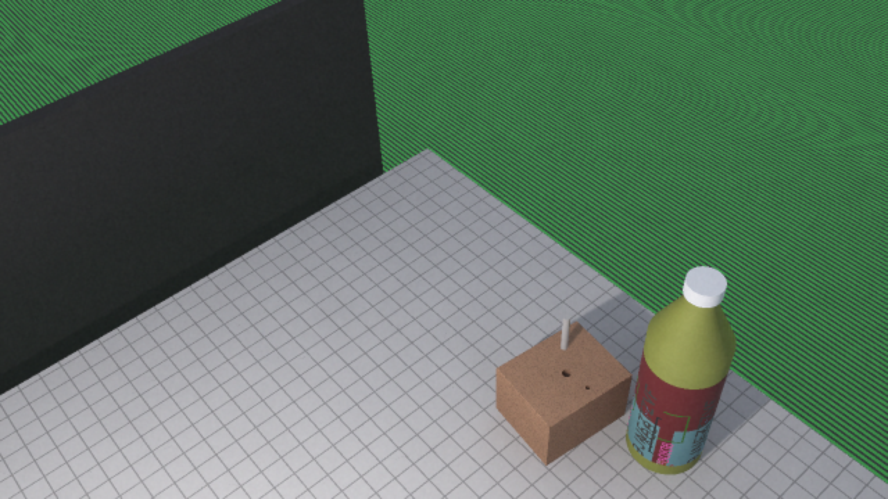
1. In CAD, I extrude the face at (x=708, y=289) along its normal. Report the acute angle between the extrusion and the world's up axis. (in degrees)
2
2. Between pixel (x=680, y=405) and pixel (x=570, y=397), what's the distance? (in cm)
10
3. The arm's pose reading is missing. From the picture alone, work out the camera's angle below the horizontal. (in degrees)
46
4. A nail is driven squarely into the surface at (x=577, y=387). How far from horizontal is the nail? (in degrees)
89
